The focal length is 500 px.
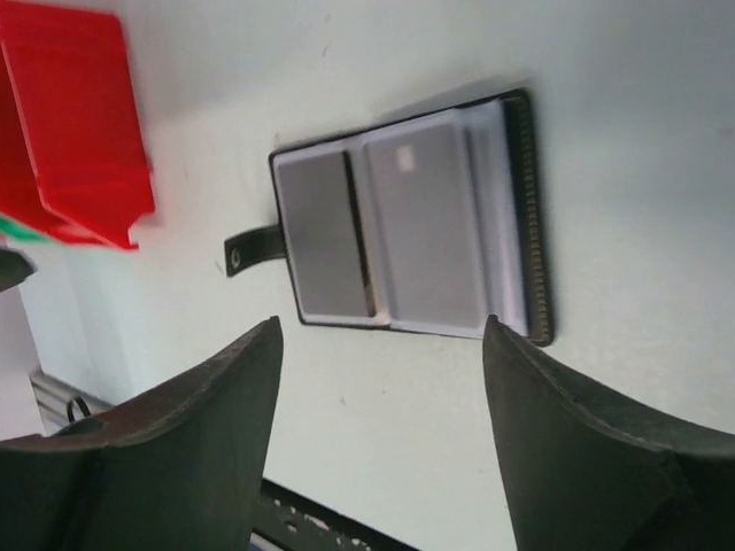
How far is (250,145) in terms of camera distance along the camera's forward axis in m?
0.30

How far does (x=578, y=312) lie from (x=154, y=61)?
323 millimetres

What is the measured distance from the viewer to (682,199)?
0.536ft

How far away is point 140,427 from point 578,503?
0.222 feet

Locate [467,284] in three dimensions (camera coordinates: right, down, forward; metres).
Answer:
(0.044, 0.004, 0.217)

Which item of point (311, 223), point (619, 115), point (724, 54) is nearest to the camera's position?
point (724, 54)

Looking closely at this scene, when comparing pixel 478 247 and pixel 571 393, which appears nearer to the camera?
pixel 571 393

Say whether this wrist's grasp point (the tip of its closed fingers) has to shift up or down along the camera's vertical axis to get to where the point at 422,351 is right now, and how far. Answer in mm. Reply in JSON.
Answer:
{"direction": "down", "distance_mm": 22}

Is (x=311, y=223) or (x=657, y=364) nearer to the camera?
(x=657, y=364)

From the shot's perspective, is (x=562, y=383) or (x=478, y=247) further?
(x=478, y=247)

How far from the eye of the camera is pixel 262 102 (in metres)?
0.29

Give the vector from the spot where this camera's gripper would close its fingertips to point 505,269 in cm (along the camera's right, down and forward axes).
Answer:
(5.3, -2.0, 5.4)

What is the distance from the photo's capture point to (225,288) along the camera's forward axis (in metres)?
0.36

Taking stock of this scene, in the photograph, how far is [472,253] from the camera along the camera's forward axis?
0.701ft

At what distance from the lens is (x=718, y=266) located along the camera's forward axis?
161 millimetres

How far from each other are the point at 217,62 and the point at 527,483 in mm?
295

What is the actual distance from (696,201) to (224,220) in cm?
27.3

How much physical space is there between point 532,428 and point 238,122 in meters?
0.27

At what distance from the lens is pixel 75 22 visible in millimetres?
340

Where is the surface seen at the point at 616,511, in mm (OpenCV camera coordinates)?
(33, 31, 64)

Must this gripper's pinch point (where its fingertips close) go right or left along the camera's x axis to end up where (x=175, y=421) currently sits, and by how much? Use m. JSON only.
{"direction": "left", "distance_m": 0.034}

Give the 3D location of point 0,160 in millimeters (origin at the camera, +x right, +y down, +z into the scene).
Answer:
(-287, -90, 396)

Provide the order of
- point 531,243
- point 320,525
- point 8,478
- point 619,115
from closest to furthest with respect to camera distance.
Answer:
point 8,478 → point 619,115 → point 531,243 → point 320,525

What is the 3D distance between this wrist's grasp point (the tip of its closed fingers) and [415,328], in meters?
0.09

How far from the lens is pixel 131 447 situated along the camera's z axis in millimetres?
63

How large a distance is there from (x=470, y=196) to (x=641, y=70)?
77 mm

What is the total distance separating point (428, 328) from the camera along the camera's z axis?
0.760 feet
